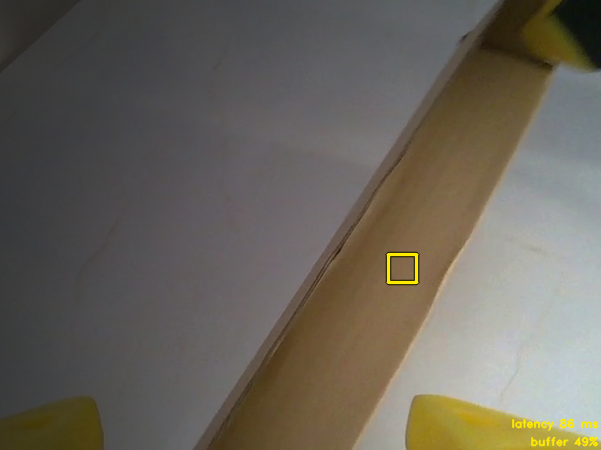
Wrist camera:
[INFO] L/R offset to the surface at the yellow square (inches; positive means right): 2.8
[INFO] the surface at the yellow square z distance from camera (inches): 8.8
